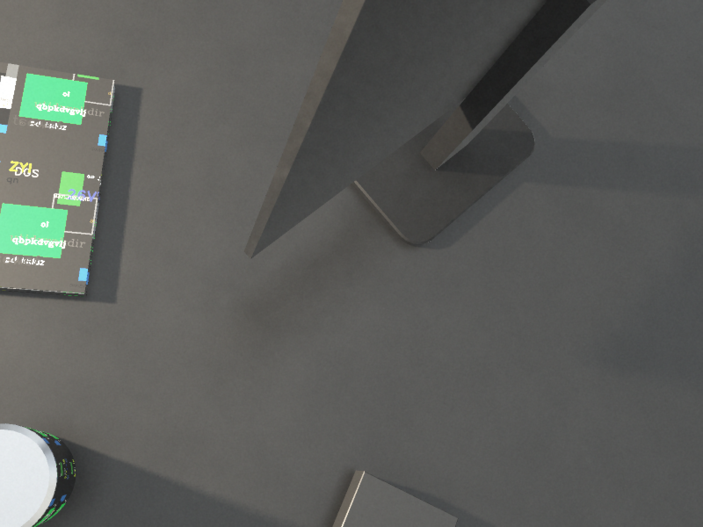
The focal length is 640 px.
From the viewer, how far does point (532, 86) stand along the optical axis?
0.768 meters

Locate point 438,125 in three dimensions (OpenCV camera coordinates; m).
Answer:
(0.096, -0.152, 0.702)

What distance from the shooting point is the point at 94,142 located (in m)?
0.587

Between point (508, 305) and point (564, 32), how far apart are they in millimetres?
298

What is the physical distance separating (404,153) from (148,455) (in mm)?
387

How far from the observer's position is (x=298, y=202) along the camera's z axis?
0.435m

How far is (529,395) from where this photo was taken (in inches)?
25.54

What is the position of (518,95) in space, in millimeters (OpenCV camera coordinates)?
(199, -200, 758)

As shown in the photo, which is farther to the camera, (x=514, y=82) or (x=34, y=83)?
(x=34, y=83)

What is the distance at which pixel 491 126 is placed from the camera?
28.40 inches

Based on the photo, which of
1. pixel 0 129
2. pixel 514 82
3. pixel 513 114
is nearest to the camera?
pixel 514 82

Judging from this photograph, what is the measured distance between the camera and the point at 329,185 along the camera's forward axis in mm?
466

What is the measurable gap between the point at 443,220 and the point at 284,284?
183mm

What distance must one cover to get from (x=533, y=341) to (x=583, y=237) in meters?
0.144

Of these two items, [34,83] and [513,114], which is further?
[513,114]

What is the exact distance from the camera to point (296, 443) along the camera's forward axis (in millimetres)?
572

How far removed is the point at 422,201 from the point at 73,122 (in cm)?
34.6

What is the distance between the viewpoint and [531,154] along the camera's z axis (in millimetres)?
728

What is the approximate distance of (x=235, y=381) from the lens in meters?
0.573

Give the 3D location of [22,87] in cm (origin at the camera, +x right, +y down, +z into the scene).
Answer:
(-30.1, -16.1, 58.3)

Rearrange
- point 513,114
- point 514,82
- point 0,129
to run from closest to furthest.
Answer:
1. point 514,82
2. point 0,129
3. point 513,114

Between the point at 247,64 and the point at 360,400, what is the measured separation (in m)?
0.365
